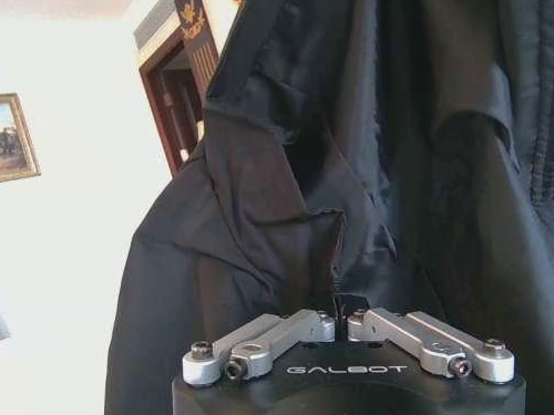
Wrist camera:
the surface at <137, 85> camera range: 3.86 m.
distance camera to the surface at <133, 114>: 3.81 m.
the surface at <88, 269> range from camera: 3.45 m.
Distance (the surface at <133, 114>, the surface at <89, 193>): 0.78 m.
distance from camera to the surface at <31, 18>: 3.34 m.
